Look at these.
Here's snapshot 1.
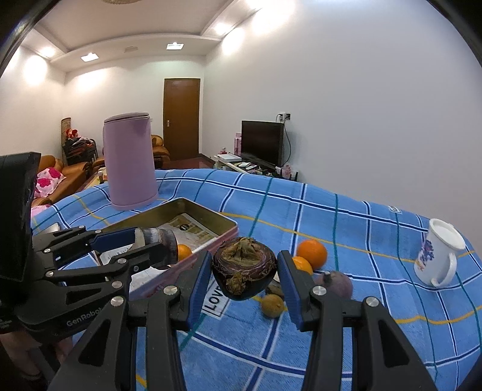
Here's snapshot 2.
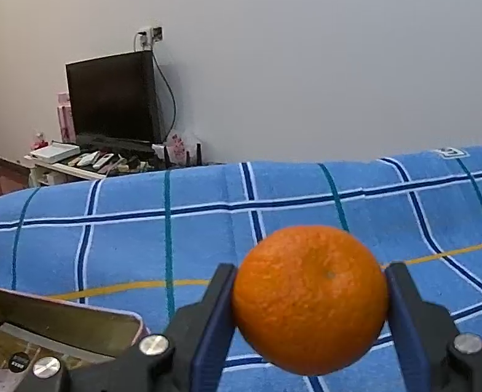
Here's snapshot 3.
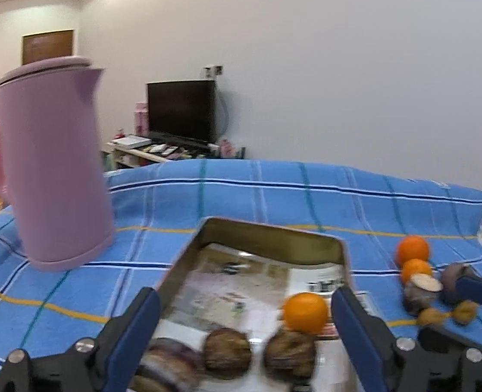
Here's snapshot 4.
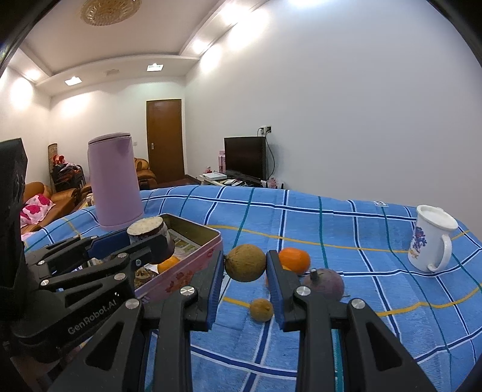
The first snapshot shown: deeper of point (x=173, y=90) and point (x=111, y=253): point (x=173, y=90)
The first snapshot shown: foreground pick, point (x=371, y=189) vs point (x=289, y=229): point (x=289, y=229)
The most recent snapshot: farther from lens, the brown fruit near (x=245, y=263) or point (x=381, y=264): point (x=381, y=264)
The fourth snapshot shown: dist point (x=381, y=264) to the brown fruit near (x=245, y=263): 10.4 in
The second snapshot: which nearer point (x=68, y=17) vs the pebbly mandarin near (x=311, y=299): the pebbly mandarin near (x=311, y=299)
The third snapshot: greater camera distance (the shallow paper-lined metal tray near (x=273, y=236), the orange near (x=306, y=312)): the shallow paper-lined metal tray
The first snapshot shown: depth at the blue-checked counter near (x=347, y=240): 12.1 in
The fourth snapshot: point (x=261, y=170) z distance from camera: 71.7 in
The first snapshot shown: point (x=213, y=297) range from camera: 7.9 in
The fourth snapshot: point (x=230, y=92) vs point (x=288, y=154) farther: point (x=230, y=92)
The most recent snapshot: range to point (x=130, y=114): 128.2 in
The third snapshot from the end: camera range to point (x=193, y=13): 60.3 in
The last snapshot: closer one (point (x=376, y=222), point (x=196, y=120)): point (x=376, y=222)
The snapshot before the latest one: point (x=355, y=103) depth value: 49.3 in
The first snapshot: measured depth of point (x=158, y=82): 125.5 in
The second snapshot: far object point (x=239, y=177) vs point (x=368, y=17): point (x=368, y=17)
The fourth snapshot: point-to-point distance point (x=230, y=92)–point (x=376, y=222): 99.6 in
